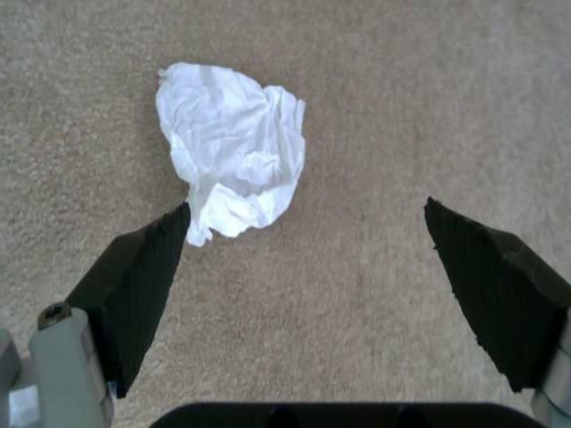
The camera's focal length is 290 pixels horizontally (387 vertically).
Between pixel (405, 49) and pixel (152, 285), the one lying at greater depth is pixel (405, 49).
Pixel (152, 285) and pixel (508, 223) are 0.299 meters apart.
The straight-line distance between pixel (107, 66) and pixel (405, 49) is 0.205 meters.
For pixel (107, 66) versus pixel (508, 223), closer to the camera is pixel (107, 66).
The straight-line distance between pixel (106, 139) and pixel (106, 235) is 0.042 meters.
